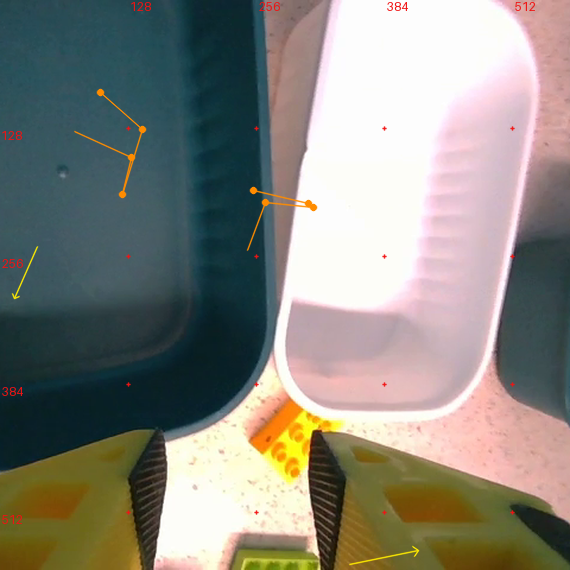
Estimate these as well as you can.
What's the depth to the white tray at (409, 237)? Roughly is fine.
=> Approx. 33 centimeters
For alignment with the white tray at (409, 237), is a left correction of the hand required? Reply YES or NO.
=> NO
